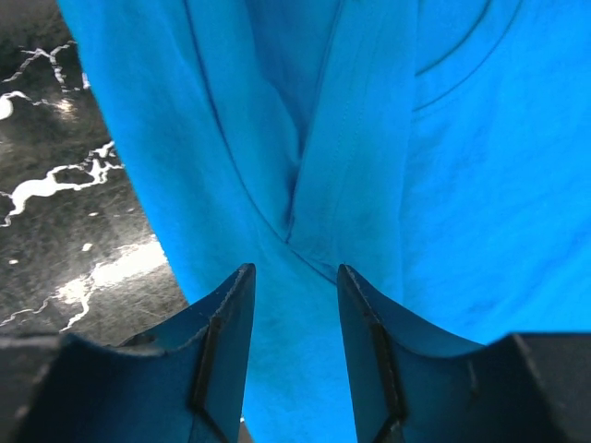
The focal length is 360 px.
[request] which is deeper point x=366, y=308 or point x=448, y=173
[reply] Point x=448, y=173.
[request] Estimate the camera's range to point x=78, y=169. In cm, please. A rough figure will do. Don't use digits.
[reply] Fifteen centimetres.
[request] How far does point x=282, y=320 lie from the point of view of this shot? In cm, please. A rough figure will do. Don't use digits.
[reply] Eighteen centimetres.
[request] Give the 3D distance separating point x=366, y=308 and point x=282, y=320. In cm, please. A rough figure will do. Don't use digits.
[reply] Nine centimetres.
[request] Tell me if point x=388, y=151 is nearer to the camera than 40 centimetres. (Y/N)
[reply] Y.
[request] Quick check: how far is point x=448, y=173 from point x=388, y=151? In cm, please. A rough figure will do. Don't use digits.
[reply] Four centimetres.
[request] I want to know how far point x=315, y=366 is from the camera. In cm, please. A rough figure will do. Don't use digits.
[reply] Nineteen centimetres.
